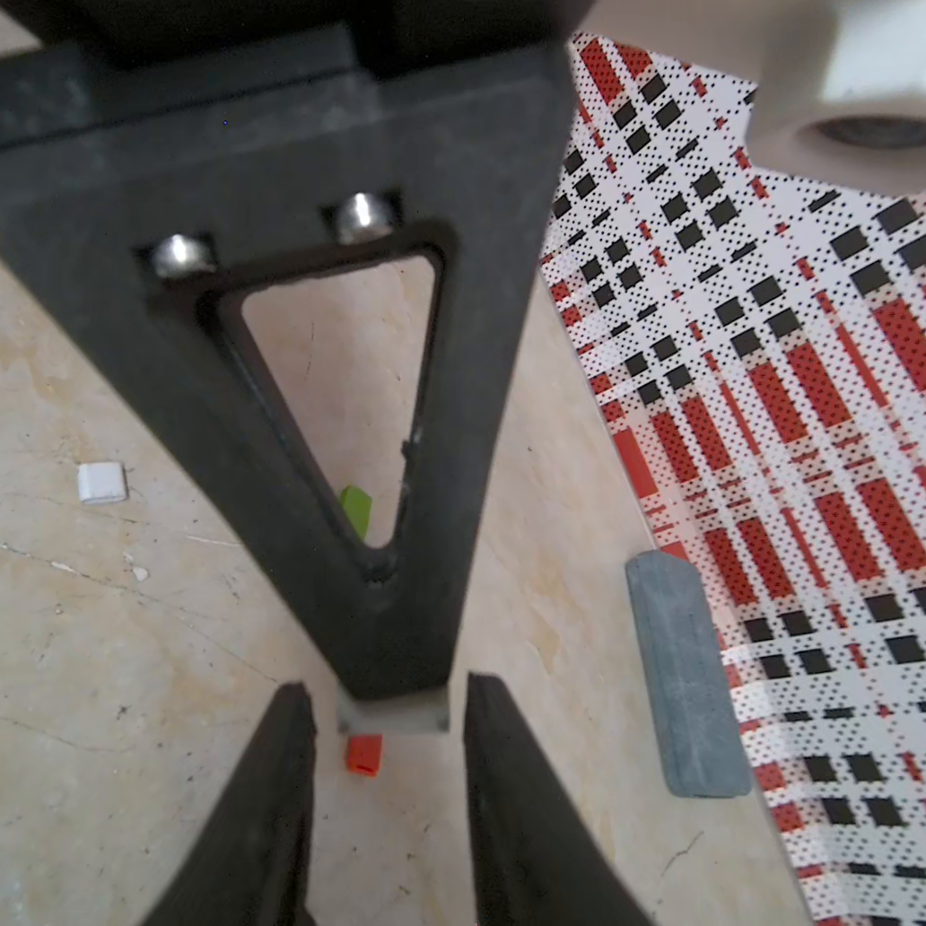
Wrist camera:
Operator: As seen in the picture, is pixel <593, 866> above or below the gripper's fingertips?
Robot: Below
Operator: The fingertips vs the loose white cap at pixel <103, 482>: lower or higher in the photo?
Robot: Lower
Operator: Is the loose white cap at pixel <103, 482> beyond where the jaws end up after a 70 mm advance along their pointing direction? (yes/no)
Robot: Yes
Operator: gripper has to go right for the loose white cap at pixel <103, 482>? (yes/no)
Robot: No
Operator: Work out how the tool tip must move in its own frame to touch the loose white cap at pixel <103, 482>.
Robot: Left 131 mm, down 73 mm, forward 167 mm
